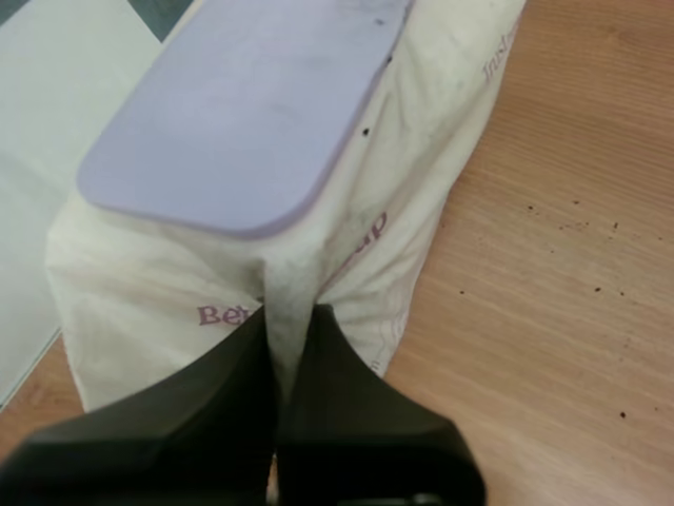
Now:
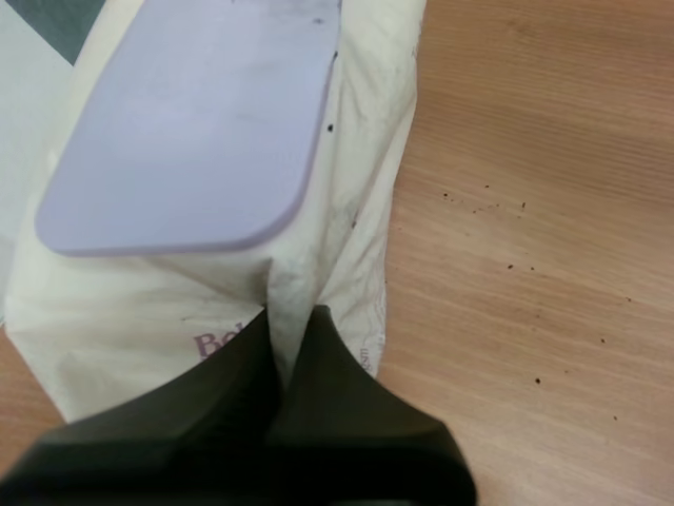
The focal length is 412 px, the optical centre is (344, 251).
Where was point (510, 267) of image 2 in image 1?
[597, 290]
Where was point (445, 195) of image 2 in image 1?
[530, 208]
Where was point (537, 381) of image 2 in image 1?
[622, 414]
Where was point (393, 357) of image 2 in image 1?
[465, 371]
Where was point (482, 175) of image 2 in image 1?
[571, 190]
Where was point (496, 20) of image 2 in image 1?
[595, 26]
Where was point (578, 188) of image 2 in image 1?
out of view
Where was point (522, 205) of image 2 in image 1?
[615, 225]
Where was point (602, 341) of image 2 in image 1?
out of view
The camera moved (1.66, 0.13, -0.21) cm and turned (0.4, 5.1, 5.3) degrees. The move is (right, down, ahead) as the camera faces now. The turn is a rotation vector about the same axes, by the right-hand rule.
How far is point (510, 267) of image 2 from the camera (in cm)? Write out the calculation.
Same point in image 1: (597, 290)
Lens distortion: small
Corrected for the turn = (597, 290) rotated by (-0.4, -5.1, -5.3) degrees = (552, 270)
Parallax in x = 552 - 510 = 42 px
Pixels from centre = 552 - 344 = 208 px
Depth = (focal length * move right - pixels from centre * move ahead) / parallax = (412 * 1.66 - 208 * (-0.21)) / 42 = (683.92 - (-43.68)) / 42 = 727.6 / 42 = 17.3 cm
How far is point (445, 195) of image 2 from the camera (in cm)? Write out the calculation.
Same point in image 1: (530, 208)
Lens distortion: small
Corrected for the turn = (530, 208) rotated by (-0.4, -5.1, -5.3) degrees = (483, 198)
Parallax in x = 483 - 445 = 38 px
Pixels from centre = 483 - 344 = 139 px
Depth = (focal length * move right - pixels from centre * move ahead) / parallax = (412 * 1.66 - 139 * (-0.21)) / 38 = (683.92 - (-29.19)) / 38 = 713.11 / 38 = 18.8 cm
